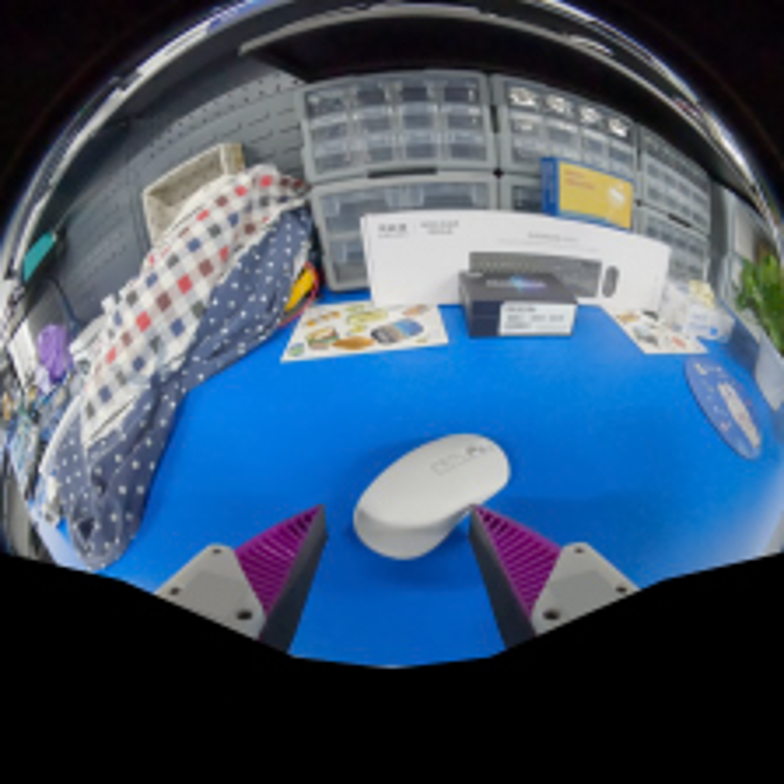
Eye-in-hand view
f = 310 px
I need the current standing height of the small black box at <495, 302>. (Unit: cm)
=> I'd say 5.3 cm.
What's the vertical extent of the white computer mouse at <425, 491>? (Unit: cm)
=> It's 2.9 cm tall.
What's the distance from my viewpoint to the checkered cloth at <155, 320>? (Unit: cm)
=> That's 28.0 cm.
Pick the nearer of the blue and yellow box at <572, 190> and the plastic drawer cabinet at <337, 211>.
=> The blue and yellow box is in front.
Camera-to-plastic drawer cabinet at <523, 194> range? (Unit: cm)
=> The depth is 35.9 cm.
